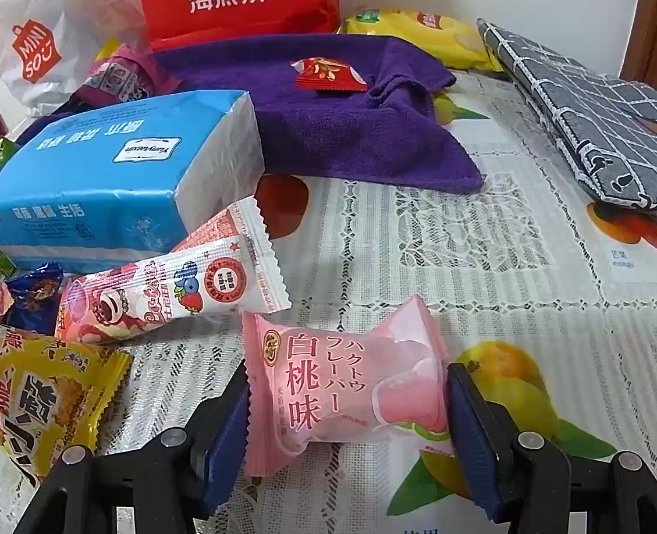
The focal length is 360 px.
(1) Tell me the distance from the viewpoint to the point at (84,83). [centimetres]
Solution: ~21.9 cm
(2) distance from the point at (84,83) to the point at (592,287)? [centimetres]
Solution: ~37.9 cm
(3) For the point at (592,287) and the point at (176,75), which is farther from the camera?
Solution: the point at (176,75)
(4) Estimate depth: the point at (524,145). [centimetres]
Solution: ~21.9 cm
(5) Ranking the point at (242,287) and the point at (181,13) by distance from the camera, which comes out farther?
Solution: the point at (181,13)
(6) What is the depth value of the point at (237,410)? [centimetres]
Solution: ~8.4 cm
